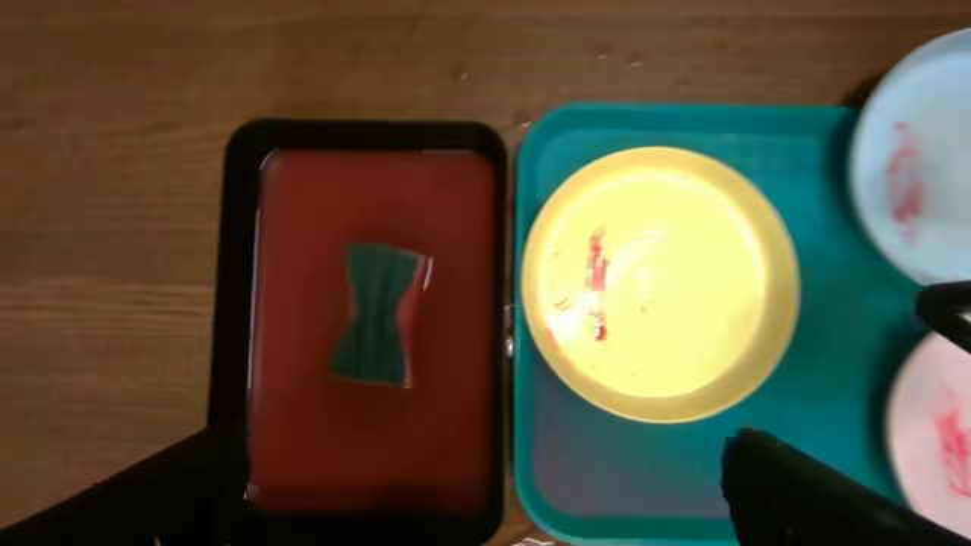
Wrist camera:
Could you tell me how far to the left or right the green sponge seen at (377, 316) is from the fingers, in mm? 73 millimetres left
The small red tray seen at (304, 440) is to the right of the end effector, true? no
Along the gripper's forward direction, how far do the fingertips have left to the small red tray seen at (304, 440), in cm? 18.3 centimetres
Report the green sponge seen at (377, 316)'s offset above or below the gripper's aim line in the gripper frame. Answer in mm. 95 millimetres down
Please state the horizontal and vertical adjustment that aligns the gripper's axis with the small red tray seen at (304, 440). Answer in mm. 126 millimetres left / 180 millimetres down
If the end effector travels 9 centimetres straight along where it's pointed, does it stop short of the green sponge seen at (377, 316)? yes
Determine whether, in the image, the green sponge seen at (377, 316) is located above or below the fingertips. above
